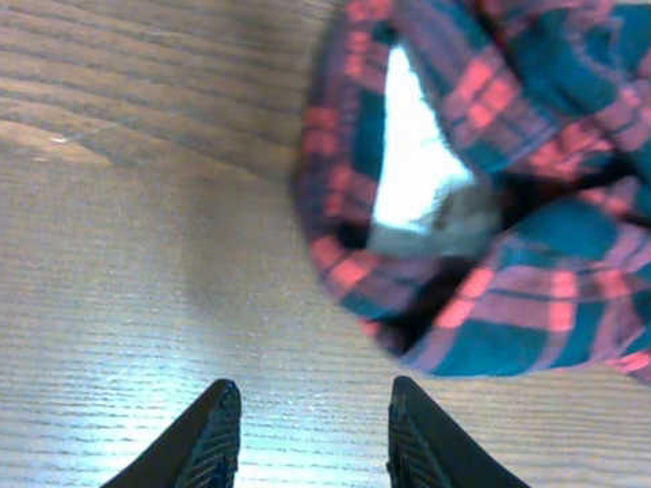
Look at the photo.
Taking 4 inches as the threshold, is pixel (x=377, y=204) beyond it from the camera? Write 1 for yes and 0 for no.

1

From this vantage point, how far off is pixel (x=219, y=251)? Reply in plain English.

Pixel (x=219, y=251) is at a depth of 8.3 inches.

Depth to pixel (x=185, y=186), please. Reply in plain English.

Pixel (x=185, y=186) sits 8.3 inches from the camera.

Say how far pixel (x=545, y=416) is from pixel (x=219, y=251). Reply in plain English.

As the crow flies, pixel (x=545, y=416) to pixel (x=219, y=251) is 7.8 inches.

What is the depth value of pixel (x=202, y=317)? Reply in plain English.

The distance between the lens and pixel (x=202, y=317) is 8.2 inches.

Is pixel (x=99, y=344) or pixel (x=545, y=416) the nearer one? Reply in plain English.

When pixel (x=99, y=344) and pixel (x=545, y=416) are compared by distance to the camera, the closer is pixel (x=99, y=344).

Quick one: depth of pixel (x=113, y=80)? Reply in plain English.

Pixel (x=113, y=80) is at a depth of 8.1 inches.

Distance of pixel (x=202, y=317) relative to pixel (x=377, y=204)? Reply in plain English.

Pixel (x=202, y=317) lies at a distance from pixel (x=377, y=204) of about 4.0 inches.

